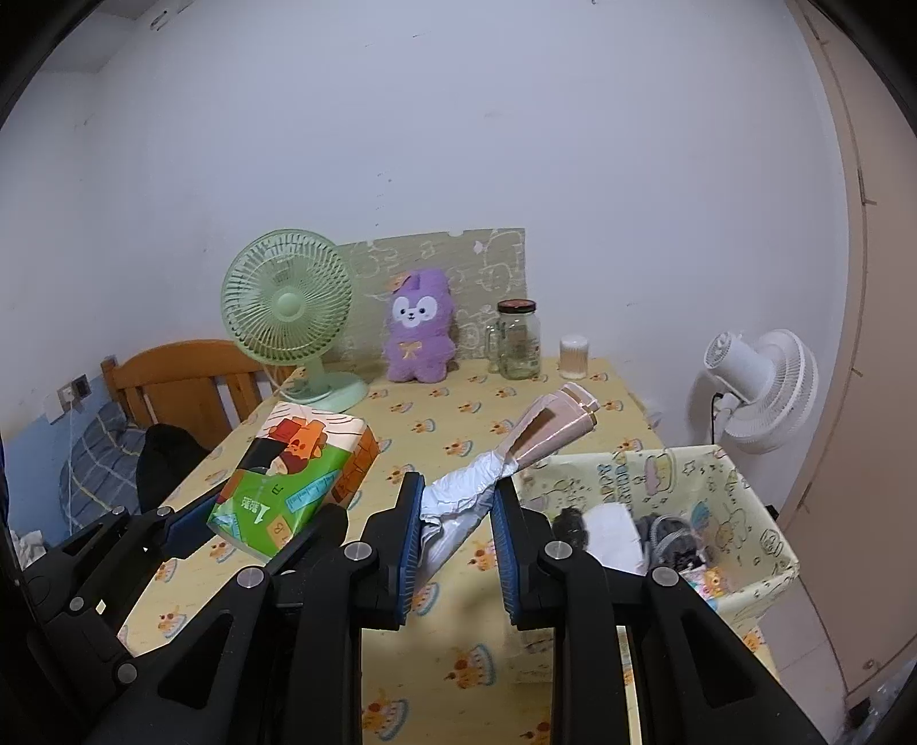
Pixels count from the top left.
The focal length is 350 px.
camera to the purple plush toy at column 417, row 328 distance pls 65.2cm
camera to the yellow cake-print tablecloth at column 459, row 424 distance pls 53.0cm
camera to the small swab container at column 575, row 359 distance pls 62.8cm
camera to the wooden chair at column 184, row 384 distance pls 84.3cm
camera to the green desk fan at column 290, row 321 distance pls 47.5cm
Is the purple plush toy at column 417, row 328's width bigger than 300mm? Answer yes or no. no
